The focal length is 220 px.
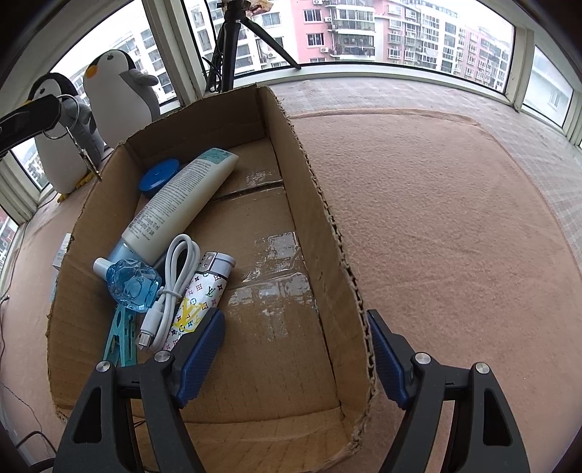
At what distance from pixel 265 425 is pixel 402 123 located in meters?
0.310

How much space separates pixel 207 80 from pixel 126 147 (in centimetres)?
26.0

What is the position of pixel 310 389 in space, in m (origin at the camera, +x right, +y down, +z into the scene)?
(0.009, 0.069, 0.097)

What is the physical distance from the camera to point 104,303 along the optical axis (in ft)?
0.399

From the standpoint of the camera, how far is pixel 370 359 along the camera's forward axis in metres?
0.054

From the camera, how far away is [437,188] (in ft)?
0.518

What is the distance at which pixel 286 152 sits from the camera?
5.36 inches

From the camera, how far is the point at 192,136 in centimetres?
19.1

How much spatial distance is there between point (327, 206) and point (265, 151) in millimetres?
145

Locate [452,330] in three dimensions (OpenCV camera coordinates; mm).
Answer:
(97, 48, 103)

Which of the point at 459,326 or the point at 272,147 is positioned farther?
the point at 272,147

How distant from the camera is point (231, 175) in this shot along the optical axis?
0.607ft

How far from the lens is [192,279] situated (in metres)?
0.122

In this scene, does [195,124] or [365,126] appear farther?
[365,126]

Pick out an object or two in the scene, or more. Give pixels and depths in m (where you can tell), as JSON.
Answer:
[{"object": "key ring", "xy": [67, 116]}, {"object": "white tube", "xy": [181, 200], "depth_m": 0.144}, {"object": "cardboard box", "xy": [320, 204], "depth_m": 0.082}]

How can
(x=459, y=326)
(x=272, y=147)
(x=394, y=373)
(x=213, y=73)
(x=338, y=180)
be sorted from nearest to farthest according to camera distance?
(x=394, y=373), (x=459, y=326), (x=338, y=180), (x=272, y=147), (x=213, y=73)

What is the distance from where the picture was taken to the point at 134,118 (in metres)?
0.252

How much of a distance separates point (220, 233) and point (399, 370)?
139 mm
